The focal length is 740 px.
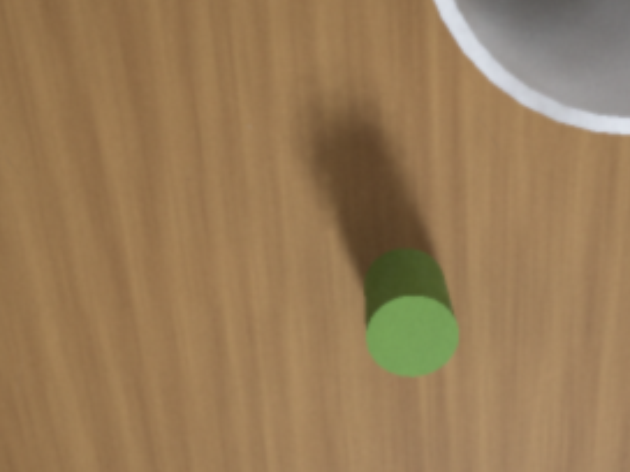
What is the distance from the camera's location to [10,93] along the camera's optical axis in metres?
0.252

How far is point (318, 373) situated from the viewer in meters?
0.291

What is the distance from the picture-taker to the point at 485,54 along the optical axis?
12.9 cm

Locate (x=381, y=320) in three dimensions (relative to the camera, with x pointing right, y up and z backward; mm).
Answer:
(21, -27, -239)

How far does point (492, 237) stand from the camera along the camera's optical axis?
26.5 centimetres

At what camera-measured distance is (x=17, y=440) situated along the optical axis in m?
0.309

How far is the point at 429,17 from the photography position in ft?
0.773

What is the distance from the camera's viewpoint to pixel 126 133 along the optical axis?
256mm

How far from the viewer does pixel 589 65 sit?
0.161m
